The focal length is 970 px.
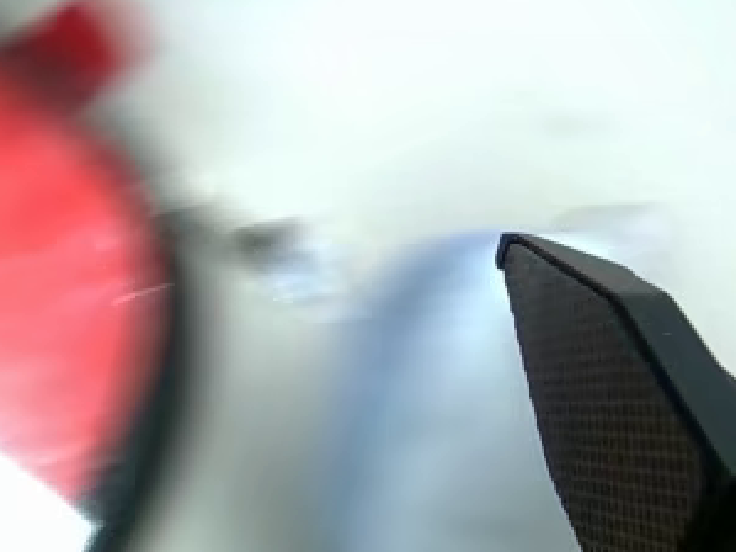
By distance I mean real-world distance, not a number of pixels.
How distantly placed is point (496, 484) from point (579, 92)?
105 mm

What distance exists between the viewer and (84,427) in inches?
9.37

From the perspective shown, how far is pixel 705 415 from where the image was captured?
96mm

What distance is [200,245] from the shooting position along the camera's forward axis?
0.250m

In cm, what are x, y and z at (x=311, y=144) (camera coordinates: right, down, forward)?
(-1.5, -3.5, 25.8)

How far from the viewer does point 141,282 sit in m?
0.245

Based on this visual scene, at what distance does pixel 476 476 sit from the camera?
0.254 metres

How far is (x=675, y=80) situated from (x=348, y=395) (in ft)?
0.401

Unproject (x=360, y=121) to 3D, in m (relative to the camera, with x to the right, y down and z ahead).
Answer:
(-0.002, -0.041, 0.261)

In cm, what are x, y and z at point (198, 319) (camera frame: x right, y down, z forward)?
(-4.4, 1.1, 24.7)

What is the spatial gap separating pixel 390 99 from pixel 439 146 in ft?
0.059

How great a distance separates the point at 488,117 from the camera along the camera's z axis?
10.47 inches

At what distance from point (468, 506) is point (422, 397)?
2.8 cm

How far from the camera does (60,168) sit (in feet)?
0.807

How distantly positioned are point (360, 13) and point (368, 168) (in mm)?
44

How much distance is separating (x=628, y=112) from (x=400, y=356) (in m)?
0.090

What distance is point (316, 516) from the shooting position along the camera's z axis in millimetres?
246

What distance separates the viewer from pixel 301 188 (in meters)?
0.256
